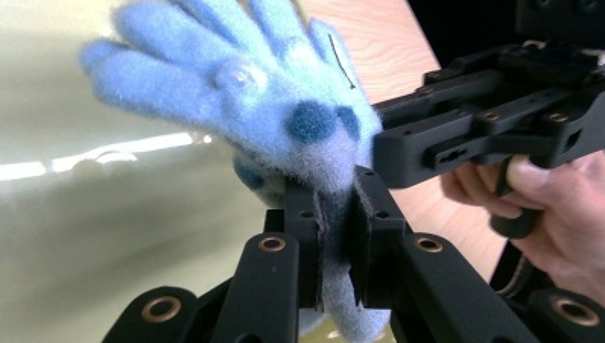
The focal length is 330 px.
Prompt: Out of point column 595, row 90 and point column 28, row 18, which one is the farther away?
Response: Point column 28, row 18

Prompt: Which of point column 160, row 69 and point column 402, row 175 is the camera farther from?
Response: Point column 402, row 175

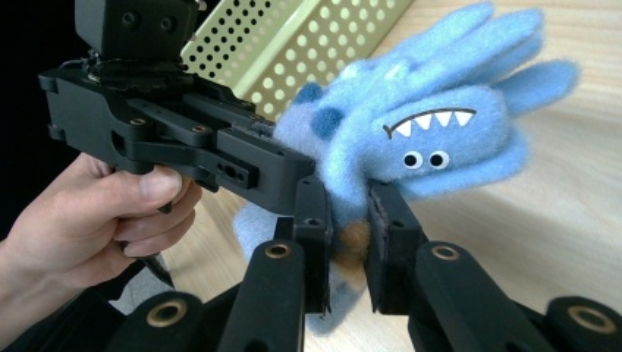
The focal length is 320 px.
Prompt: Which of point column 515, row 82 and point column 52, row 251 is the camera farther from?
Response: Point column 52, row 251

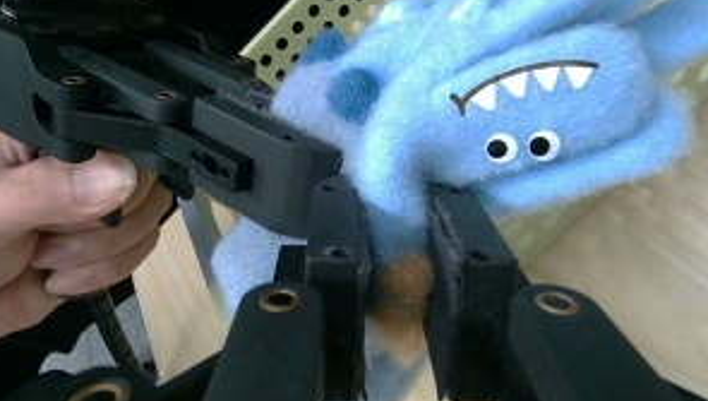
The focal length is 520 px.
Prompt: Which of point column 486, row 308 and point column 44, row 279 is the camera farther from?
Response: Point column 44, row 279

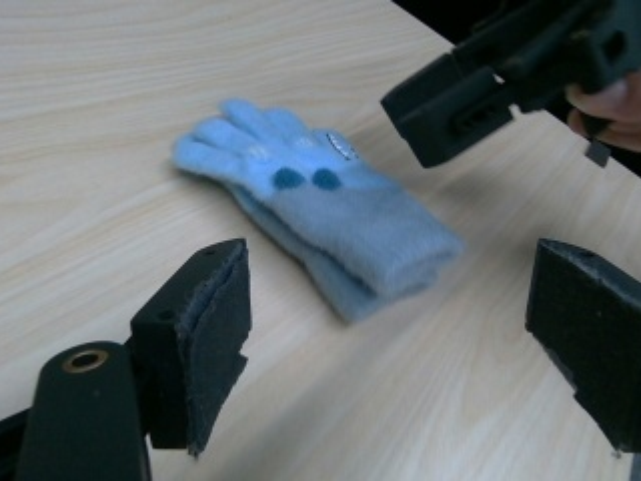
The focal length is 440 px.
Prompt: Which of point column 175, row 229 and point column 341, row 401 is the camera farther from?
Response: Point column 175, row 229

